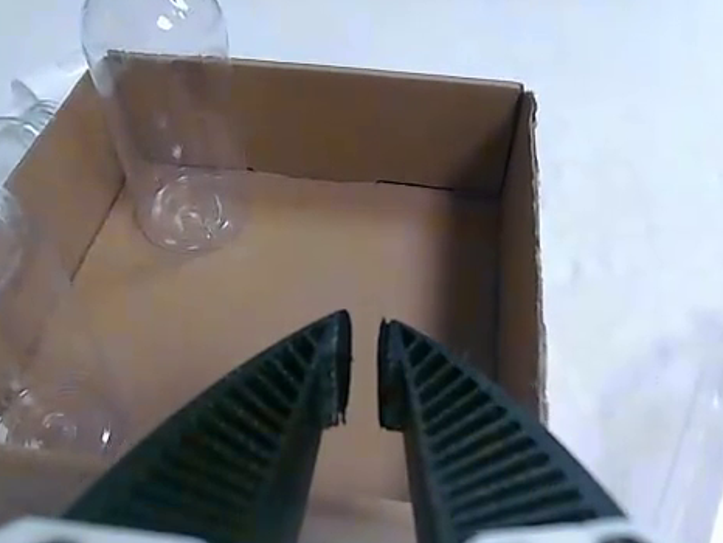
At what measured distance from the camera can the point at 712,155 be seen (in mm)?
307

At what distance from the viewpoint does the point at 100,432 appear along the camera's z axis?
0.711ft

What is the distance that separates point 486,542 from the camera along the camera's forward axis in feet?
0.252

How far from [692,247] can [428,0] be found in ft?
0.670

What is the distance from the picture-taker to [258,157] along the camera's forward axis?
0.937 ft

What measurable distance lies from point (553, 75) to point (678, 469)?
204 millimetres

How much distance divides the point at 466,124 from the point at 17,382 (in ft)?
0.561

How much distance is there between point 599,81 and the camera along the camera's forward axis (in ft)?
1.119

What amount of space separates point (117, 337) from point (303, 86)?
109 millimetres

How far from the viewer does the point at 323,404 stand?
123mm

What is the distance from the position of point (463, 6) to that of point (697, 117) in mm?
140

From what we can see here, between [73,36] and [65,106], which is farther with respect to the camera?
[73,36]

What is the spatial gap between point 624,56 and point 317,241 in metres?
0.203

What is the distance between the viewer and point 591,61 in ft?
1.154

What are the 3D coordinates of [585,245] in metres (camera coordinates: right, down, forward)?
(0.089, -0.010, 0.274)

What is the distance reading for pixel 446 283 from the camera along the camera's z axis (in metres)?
0.256

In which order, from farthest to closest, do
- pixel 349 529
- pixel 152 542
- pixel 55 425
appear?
pixel 55 425 → pixel 349 529 → pixel 152 542

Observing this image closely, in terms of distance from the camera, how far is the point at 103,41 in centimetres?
20.1

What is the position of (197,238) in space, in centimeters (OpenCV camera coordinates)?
(-6.0, -1.2, 25.9)

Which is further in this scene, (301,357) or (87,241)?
(87,241)

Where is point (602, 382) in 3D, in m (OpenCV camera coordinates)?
(0.082, 0.038, 0.237)

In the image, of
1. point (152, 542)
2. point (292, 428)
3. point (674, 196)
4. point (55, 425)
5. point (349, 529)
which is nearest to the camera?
point (152, 542)

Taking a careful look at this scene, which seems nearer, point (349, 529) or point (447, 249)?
point (349, 529)
